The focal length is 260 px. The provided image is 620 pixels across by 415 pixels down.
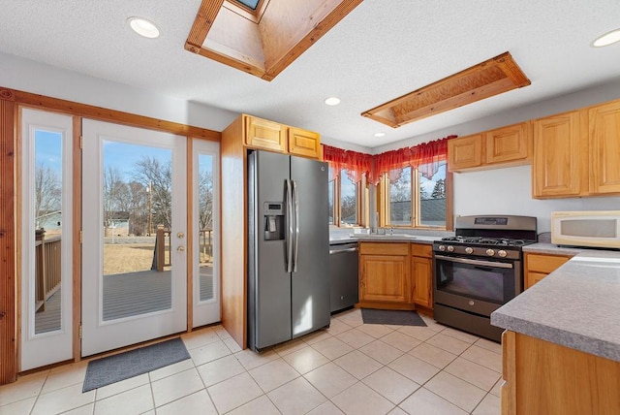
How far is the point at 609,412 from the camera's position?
24.4 inches

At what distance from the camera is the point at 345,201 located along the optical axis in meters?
4.27

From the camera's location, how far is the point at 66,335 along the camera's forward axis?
7.05 feet

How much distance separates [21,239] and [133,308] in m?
1.00

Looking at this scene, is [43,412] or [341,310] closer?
[43,412]

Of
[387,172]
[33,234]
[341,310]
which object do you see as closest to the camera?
[33,234]

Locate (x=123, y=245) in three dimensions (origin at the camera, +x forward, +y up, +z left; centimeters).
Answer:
(244, -36, 175)

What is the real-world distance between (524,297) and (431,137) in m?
3.24

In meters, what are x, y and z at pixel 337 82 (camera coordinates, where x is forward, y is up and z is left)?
(2.38, 1.14, -0.25)

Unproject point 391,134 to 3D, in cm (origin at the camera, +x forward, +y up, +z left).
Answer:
(382, 107, -120)

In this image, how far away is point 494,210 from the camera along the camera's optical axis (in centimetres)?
316

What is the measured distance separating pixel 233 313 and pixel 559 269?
2554 millimetres

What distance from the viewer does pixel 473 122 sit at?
10.9 feet

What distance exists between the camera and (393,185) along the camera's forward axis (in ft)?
14.3

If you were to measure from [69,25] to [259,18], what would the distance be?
48.2 inches

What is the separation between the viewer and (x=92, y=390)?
185cm

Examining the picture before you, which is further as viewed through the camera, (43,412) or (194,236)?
(194,236)

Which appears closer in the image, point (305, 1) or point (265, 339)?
point (305, 1)

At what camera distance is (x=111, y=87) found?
235 cm

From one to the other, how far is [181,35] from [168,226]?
68.1 inches

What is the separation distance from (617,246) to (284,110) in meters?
3.25

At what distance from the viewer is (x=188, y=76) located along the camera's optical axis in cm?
226

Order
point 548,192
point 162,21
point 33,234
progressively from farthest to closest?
point 548,192 > point 33,234 > point 162,21
